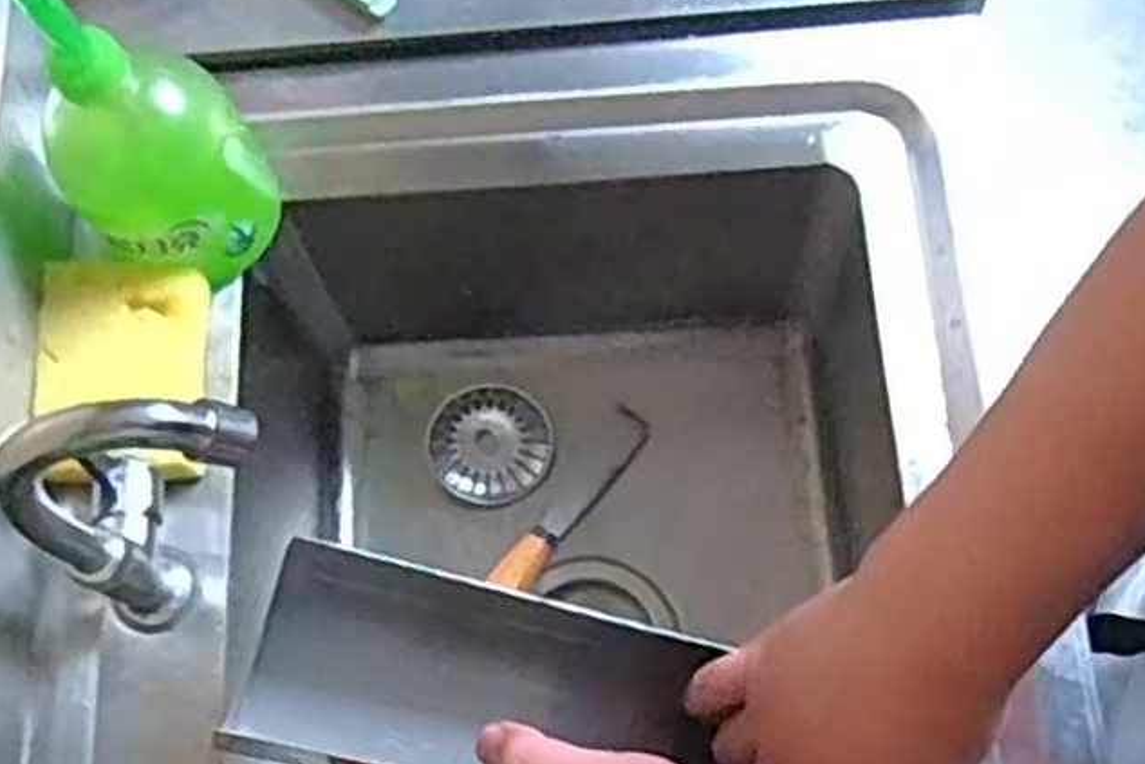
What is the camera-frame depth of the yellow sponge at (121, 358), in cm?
58.4
